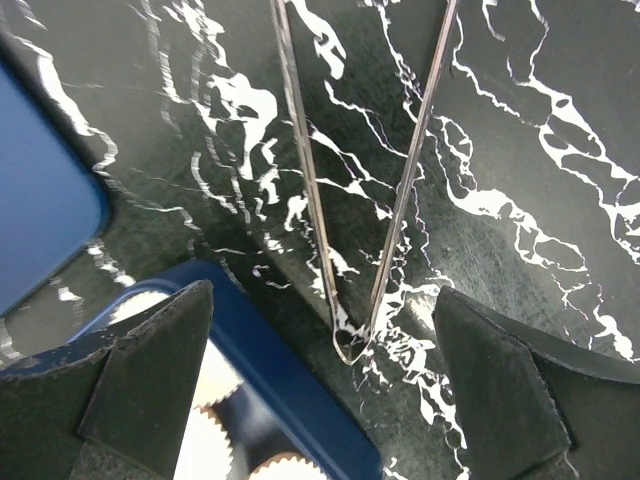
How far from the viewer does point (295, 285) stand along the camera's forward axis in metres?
0.228

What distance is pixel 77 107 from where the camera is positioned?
0.736 ft

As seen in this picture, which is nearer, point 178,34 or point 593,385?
point 593,385

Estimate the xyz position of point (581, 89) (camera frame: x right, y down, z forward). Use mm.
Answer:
(134, -80, 201)

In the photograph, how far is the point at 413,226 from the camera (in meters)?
0.218

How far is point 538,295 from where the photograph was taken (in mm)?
218

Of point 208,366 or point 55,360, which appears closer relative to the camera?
point 55,360

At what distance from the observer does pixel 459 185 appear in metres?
0.213

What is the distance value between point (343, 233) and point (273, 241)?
4.0 centimetres

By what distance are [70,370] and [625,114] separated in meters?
0.258

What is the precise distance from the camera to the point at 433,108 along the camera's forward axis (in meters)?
0.209

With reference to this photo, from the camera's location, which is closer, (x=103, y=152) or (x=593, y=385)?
(x=593, y=385)

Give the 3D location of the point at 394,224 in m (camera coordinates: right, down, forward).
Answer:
(0.039, -0.011, 0.219)

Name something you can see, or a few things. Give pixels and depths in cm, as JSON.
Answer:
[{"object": "blue tin", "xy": [291, 384], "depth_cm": 20.3}]

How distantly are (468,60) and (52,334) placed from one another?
295mm

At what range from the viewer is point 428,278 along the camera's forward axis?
22.1 cm

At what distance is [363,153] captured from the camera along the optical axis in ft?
0.705

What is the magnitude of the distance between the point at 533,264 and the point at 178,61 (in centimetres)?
22.7
